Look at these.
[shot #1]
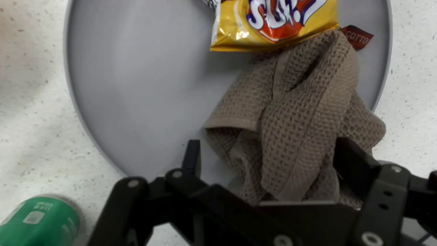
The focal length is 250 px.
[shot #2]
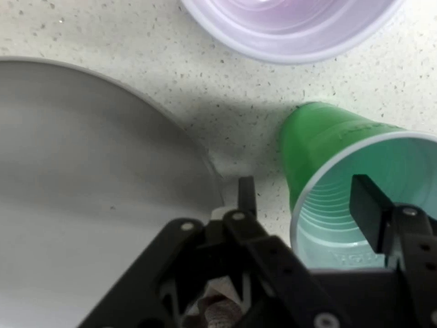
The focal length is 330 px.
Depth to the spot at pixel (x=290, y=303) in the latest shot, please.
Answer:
approx. 7.3 cm
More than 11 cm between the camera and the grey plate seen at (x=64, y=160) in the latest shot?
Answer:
yes
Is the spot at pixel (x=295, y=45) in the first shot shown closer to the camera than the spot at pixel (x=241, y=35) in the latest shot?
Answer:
no
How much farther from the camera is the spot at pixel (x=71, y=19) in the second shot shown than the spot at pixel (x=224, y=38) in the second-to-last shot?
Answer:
6.4 cm
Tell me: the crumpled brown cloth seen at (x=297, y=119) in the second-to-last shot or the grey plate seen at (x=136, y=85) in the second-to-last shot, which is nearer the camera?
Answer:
the crumpled brown cloth
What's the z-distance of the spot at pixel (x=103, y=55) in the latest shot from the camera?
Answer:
approx. 23.0 cm
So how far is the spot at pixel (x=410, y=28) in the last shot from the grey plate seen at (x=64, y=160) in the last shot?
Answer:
approx. 26.9 cm
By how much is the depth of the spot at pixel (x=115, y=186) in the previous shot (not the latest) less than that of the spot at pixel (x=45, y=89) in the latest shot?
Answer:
13.1 cm
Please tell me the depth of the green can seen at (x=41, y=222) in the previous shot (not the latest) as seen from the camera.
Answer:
approx. 19.7 cm
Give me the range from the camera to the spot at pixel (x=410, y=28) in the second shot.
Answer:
approx. 22.4 cm
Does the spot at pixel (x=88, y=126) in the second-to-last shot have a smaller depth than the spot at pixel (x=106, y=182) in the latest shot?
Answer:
yes
